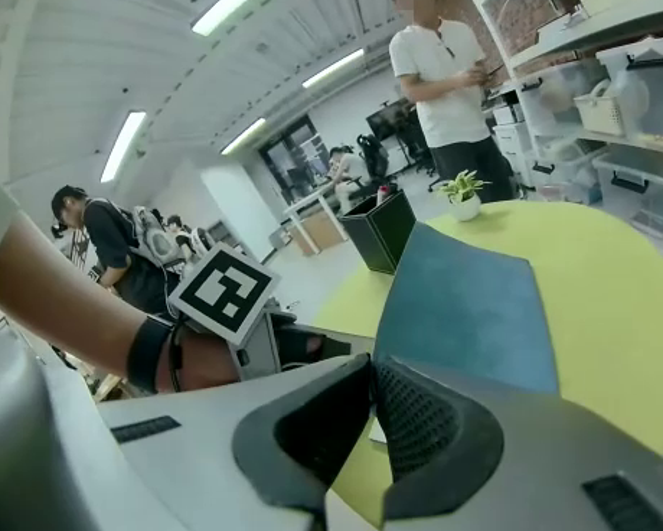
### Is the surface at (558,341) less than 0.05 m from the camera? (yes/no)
No.

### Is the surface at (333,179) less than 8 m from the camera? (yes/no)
Yes.

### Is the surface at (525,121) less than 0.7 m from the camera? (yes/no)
No.

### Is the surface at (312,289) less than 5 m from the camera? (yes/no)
Yes.

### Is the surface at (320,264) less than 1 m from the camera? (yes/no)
No.

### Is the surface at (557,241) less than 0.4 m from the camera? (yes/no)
Yes.

